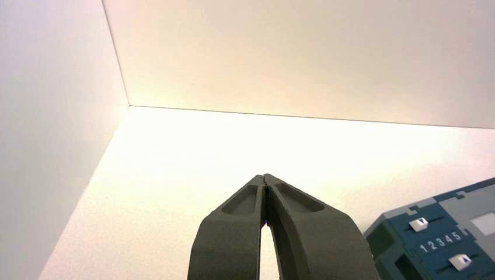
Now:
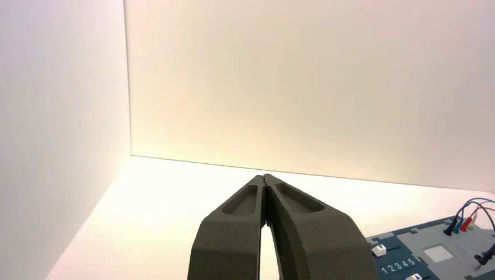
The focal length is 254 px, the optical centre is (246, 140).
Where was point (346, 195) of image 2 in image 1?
[375, 143]
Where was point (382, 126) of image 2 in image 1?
[430, 59]
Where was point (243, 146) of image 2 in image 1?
[255, 89]
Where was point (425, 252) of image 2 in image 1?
[473, 222]
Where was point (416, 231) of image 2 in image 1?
[463, 195]
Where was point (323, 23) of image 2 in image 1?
out of view
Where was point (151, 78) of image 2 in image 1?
[135, 9]
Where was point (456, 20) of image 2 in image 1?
out of view
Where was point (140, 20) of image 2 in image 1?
out of view
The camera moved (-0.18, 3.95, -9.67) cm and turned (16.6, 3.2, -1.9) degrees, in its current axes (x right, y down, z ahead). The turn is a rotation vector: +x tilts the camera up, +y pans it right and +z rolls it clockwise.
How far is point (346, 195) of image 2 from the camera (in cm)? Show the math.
In image 1: (375, 143)
Lens distortion: small
With the camera's turn undone = (375, 143) rotated by (-16.6, -3.2, 1.9) degrees = (362, 222)
Parallax in y = 222 - 195 = 27 px
Pixels from centre = 222 - 140 = 82 px
Depth = (focal length * move down - pixels from centre * move ahead) / parallax = (254 * 3.95 - 82 * (-9.67)) / 27 = (1003.3 - (-792.94)) / 27 = 1796.24 / 27 = 66.5 cm
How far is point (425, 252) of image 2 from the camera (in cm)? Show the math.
In image 1: (473, 222)
Lens distortion: small
With the camera's turn undone = (473, 222) rotated by (-16.6, -3.2, 1.9) degrees = (476, 316)
Parallax in y = 316 - 252 = 64 px
Pixels from centre = 316 - 140 = 176 px
Depth = (focal length * move down - pixels from centre * move ahead) / parallax = (254 * 3.95 - 176 * (-9.67)) / 64 = (1003.3 - (-1701.92)) / 64 = 2705.22 / 64 = 42.3 cm
